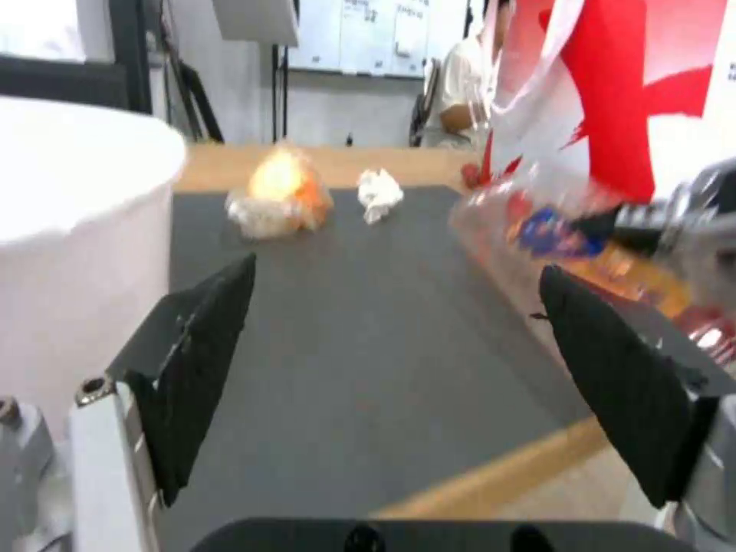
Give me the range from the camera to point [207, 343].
Approximately 9.5 cm.
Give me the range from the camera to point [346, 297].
Approximately 30.1 cm.
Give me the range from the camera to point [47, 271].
Approximately 12.0 cm.
